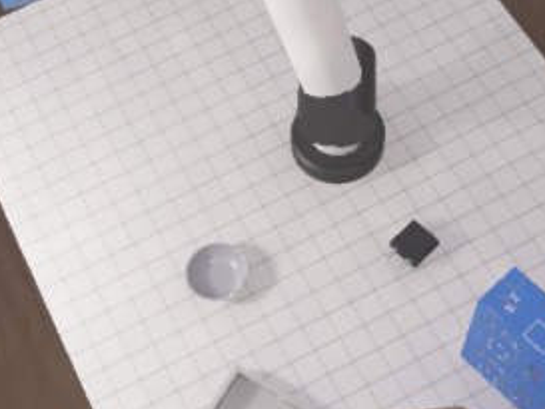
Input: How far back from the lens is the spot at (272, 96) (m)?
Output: 1.37
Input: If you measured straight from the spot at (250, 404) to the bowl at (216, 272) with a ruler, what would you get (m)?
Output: 0.18
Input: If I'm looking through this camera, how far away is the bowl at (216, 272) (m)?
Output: 1.26
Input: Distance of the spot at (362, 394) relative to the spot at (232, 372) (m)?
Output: 0.16
